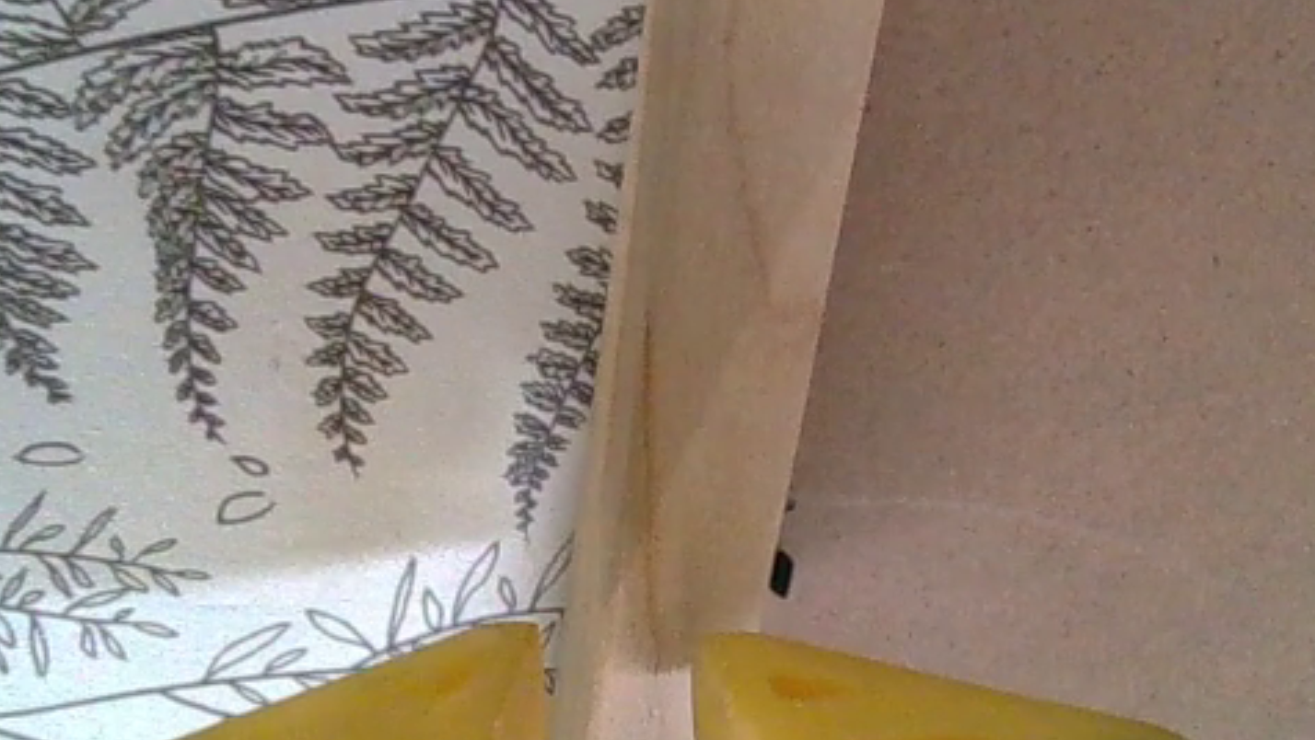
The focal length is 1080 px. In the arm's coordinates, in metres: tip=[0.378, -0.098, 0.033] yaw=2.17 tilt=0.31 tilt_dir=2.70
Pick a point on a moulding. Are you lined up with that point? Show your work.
Moulding: at (763, 111)
Where the gripper would land: (668, 671)
Gap right in the picture ≈ 0.012 m
Gap up in the picture ≈ 0.046 m
Picture right, in the arm's axes = (cos(yaw), sin(yaw)) = (cos(2.17), sin(2.17)) = (-0.564, 0.826)
Picture up, in the arm's axes = (-sin(yaw), cos(yaw)) = (-0.826, -0.564)
Move = gap right · picture right + gap up · picture up = 0.012 · (-0.564, 0.826) + 0.046 · (-0.826, -0.564) = (-0.045, -0.016) m
New position = tip + move = (0.378, -0.098) + (-0.045, -0.016) = (0.333, -0.114) m
Distance to move = √((-0.045)² + (-0.016)²) = 0.048 m
Lined up (within 0.02 m)? 0.048 ≥ 0.02, so no
